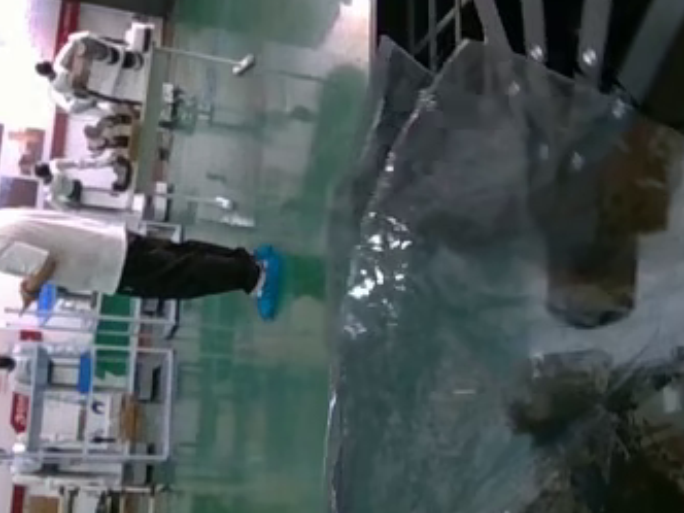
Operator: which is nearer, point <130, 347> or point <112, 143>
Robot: point <112, 143>
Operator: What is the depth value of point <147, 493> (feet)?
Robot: about 18.3 ft
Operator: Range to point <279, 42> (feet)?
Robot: about 14.6 ft
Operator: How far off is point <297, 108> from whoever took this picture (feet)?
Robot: about 13.0 ft
